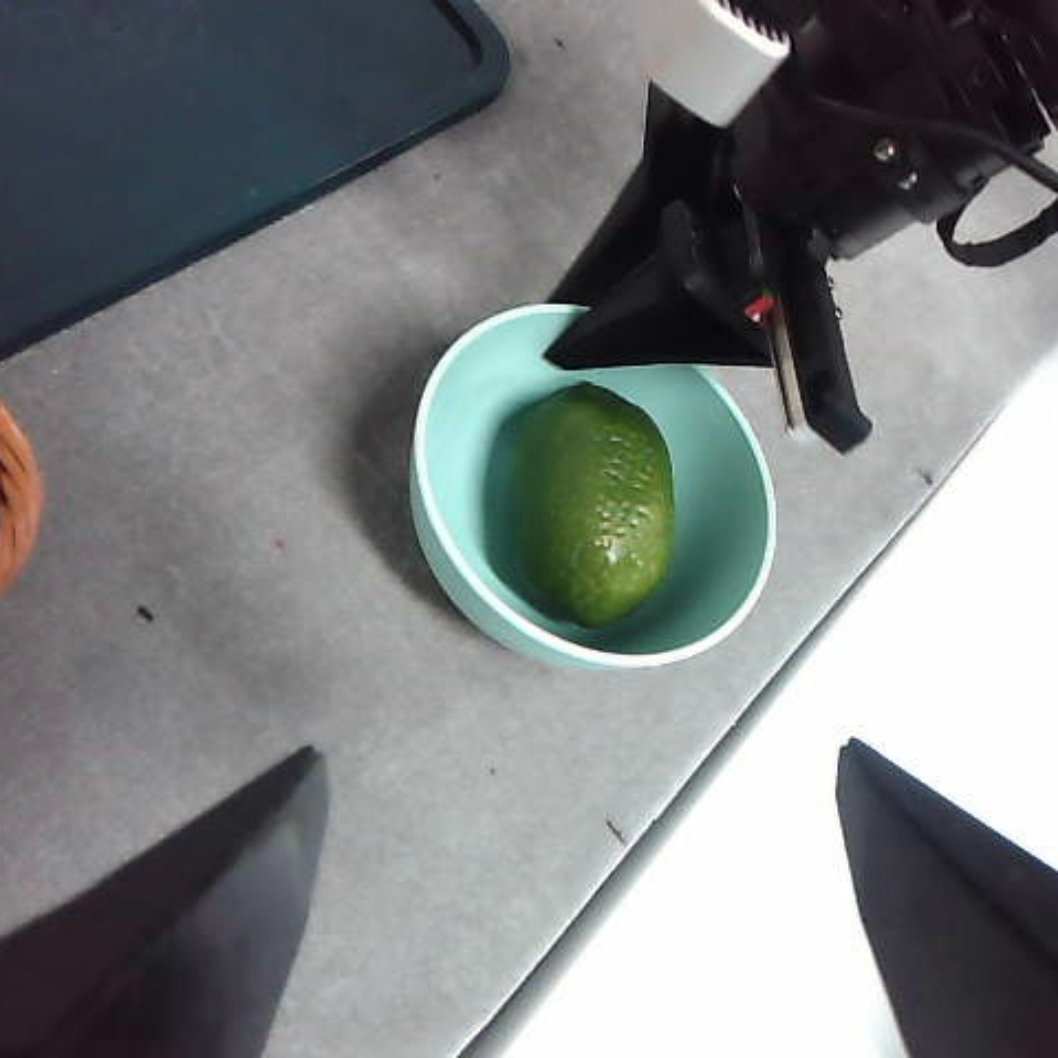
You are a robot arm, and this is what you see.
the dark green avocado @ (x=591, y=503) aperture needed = 5.1 cm
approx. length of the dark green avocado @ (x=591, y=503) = 8.0 cm
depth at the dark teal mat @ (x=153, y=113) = 34.2 cm
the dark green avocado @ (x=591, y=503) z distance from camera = 31.2 cm
